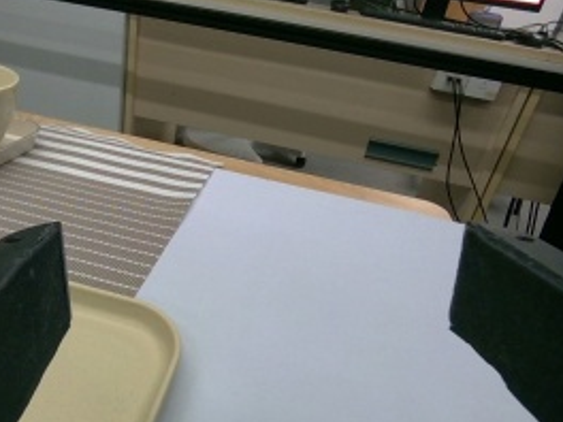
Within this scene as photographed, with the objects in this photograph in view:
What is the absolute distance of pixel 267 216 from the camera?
378 mm

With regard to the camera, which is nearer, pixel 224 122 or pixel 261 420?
pixel 261 420

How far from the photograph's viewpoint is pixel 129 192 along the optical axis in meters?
0.366

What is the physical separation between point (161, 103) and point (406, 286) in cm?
132.6

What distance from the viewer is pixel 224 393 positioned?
0.210 metres

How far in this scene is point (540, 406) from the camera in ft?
0.267

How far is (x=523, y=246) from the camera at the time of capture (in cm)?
9.0

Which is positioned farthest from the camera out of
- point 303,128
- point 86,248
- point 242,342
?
point 303,128

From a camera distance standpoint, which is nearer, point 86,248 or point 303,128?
point 86,248

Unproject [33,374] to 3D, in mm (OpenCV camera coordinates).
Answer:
(-44, 29, 76)

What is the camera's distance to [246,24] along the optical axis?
1.072 m

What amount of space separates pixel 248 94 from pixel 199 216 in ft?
3.801

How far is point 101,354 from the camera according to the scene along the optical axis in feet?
0.685

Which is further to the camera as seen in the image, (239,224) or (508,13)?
(508,13)

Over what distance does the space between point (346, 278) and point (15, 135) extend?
13.02 inches

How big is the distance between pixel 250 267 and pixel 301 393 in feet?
0.341

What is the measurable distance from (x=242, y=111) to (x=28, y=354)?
1.447 meters

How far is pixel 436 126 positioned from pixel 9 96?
4.212ft

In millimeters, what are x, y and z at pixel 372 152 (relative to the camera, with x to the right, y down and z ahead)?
(274, -182, 1491)

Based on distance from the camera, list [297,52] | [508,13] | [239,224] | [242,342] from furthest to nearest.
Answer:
[508,13], [297,52], [239,224], [242,342]

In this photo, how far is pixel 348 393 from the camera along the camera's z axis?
0.229 meters

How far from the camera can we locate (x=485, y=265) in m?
0.093

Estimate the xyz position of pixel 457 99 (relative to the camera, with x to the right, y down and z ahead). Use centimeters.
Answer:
(48.5, -31.3, 137.2)
